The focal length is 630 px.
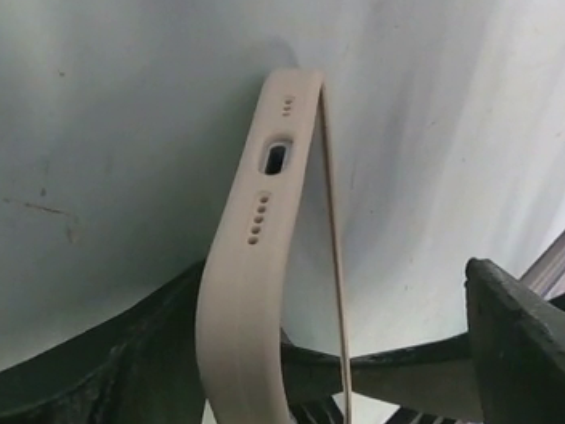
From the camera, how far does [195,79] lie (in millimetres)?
120

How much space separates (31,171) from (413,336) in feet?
0.892

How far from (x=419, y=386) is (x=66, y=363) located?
6.65 inches

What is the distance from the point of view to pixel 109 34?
0.102m

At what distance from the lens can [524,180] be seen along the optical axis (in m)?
0.357

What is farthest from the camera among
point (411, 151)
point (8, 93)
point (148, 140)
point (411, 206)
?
point (411, 206)

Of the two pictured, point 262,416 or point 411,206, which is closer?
point 262,416

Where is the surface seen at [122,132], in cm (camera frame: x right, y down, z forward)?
(-2.8, -1.4, 11.4)

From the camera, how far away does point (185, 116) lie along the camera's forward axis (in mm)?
124

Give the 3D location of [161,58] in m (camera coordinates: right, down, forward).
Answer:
(-0.021, -0.027, 0.112)

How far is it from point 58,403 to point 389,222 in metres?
0.170

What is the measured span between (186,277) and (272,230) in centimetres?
3.7

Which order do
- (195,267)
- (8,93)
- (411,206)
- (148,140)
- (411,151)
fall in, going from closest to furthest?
(8,93)
(148,140)
(195,267)
(411,151)
(411,206)

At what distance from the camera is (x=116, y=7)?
10.0 cm

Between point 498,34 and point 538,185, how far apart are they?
0.673ft

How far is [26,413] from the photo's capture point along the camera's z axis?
0.221ft

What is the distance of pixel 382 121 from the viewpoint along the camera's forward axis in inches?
7.31

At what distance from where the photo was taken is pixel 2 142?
0.320 ft

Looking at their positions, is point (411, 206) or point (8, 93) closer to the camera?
point (8, 93)

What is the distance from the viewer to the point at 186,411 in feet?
0.412

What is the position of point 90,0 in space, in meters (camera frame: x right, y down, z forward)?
(-0.028, -0.032, 0.096)
